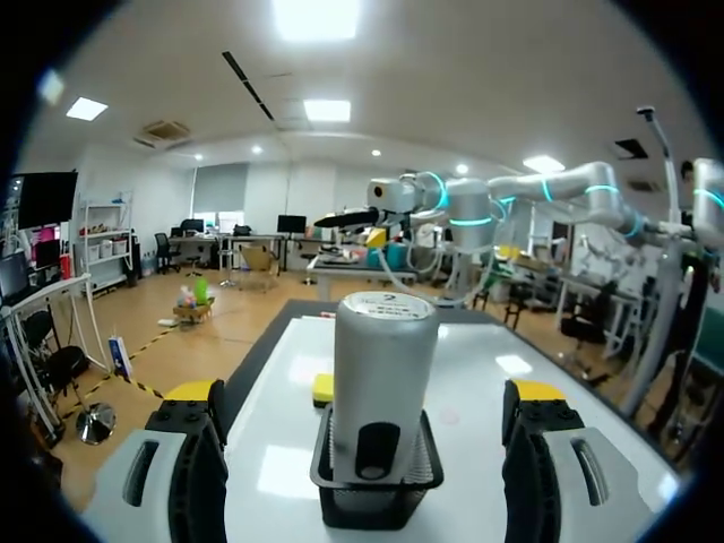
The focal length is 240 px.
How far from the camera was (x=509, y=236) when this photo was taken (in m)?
4.262

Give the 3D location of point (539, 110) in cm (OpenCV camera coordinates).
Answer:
(190.7, -189.4, 163.4)

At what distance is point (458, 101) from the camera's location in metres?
2.036

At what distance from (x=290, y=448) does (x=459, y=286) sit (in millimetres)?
2299

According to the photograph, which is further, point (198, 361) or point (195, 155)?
point (195, 155)

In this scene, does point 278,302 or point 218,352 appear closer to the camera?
point 218,352

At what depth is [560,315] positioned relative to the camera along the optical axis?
2.683 metres

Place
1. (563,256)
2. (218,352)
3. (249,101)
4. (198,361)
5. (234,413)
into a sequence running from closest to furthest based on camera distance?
(234,413) → (198,361) → (218,352) → (249,101) → (563,256)

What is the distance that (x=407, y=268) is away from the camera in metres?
1.657

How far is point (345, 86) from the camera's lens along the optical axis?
2.010 metres

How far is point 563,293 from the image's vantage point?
8.549 ft

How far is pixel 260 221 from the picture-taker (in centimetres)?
473.9

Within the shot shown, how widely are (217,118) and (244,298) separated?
8.877 ft

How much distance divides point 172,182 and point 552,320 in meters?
7.880

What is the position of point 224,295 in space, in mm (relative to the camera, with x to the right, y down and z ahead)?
(-2049, 227, 2990)

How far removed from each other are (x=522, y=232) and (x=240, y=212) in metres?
6.107

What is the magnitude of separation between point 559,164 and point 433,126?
2.320 m

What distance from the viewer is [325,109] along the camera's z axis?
97.53 inches

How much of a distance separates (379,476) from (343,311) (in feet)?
0.336

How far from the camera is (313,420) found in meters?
0.261

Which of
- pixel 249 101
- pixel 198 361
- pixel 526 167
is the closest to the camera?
pixel 198 361

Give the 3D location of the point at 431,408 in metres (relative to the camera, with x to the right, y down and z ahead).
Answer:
(0.091, 0.184, 0.299)

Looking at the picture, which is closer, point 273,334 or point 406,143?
point 273,334
